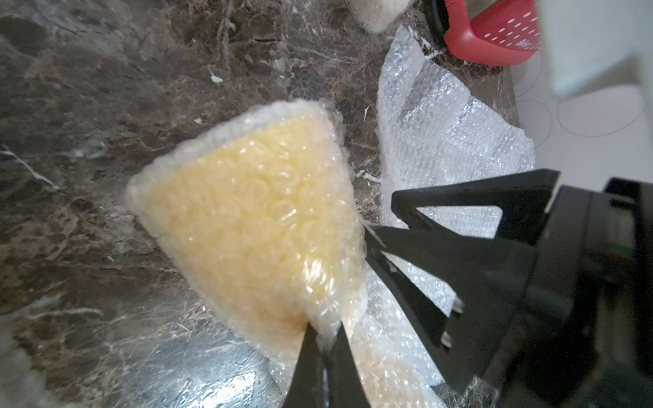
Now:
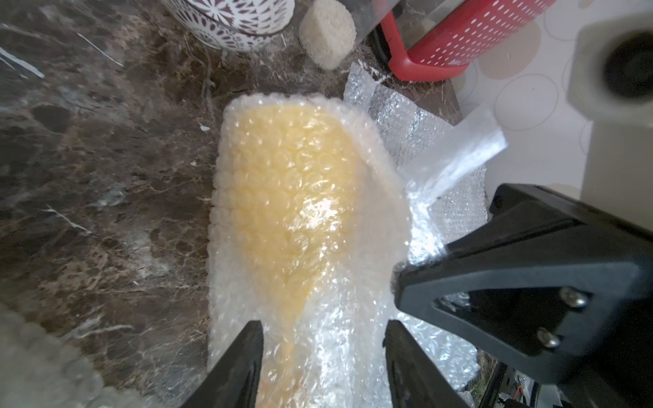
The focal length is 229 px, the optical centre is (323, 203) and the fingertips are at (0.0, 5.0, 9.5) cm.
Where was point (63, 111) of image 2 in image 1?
[36, 28]
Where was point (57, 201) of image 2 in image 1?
[18, 143]
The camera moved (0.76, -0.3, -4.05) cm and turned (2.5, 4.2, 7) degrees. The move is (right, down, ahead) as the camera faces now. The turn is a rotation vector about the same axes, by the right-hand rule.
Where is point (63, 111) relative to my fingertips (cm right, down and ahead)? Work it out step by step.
In image 1: (36, 28)
Lens distortion: small
With the camera's turn undone = (36, 28) rotated by (-2.5, -4.2, -7) degrees = (-23, 65)
Parallax in x = -23 − 63 = -86 px
Pixels from centre = -23 − 323 = -346 px
Depth = (focal length × move right − pixels from centre × move ahead) / parallax = (229 × 0.76 − (-346) × (-4.05)) / (-86) = (174.04 − 1401.3) / (-86) = -1227.26 / (-86) = 14.3 cm
Right of the camera ≈ -16.3 cm
Down from the camera ≈ -5.4 cm
Offset = (right, down, depth) − fingertips = (-16.3, -5.4, 14.3) − (0.0, 5.0, 9.5) = (-16.3, -10.4, 4.8) cm
Between the fingers? no
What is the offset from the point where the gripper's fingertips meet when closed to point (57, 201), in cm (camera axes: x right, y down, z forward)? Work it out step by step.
In image 1: (18, 143)
Lens distortion: small
With the camera's turn undone = (18, 143) rotated by (-2.5, -4.2, -7) degrees = (-36, 190)
Parallax in x = -36 − 57 = -93 px
Pixels from centre = -36 − 323 = -359 px
Depth = (focal length × move right − pixels from centre × move ahead) / parallax = (229 × 0.76 − (-359) × (-4.05)) / (-93) = (174.04 − 1453.95) / (-93) = -1279.91 / (-93) = 13.8 cm
Right of the camera = (x − centre x) × depth / focal length = (57 − 323) × 13.8 / 229 = -16.0 cm
Down from the camera = (y − centre y) × depth / focal length = (201 − 203) × 13.8 / 229 = -0.1 cm
Offset = (right, down, depth) − fingertips = (-16.0, -0.1, 13.8) − (0.0, 5.0, 9.5) = (-16.0, -5.1, 4.3) cm
Between the fingers? no
